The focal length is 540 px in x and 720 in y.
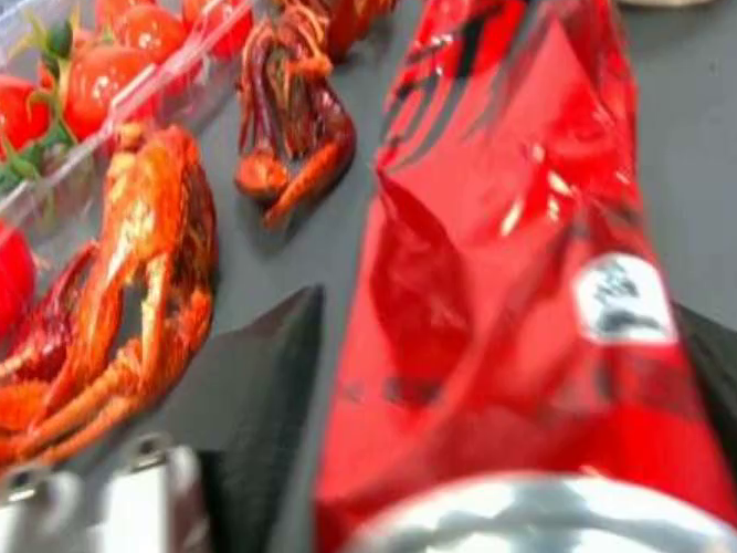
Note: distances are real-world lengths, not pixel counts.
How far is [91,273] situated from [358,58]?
0.496 feet

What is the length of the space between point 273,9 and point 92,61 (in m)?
0.075

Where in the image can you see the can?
[519,232]

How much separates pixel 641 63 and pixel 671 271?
0.097 meters

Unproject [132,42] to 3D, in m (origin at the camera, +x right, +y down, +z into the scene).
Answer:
(-0.095, -0.071, 0.230)

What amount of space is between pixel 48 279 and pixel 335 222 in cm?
8.9

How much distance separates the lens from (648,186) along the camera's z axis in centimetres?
16.8

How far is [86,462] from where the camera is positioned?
0.147 metres

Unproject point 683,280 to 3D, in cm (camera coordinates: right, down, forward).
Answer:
(9.0, 0.1, 14.3)

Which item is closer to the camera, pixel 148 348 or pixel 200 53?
pixel 148 348

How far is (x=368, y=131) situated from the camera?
0.721ft

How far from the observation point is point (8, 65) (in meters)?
0.281

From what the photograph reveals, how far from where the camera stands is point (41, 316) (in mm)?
151

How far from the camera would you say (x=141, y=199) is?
14.7cm

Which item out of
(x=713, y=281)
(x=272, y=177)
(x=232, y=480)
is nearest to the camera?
(x=232, y=480)

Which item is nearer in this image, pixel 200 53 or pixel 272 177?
pixel 272 177

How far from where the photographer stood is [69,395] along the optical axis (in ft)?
0.462

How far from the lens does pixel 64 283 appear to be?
15.6cm
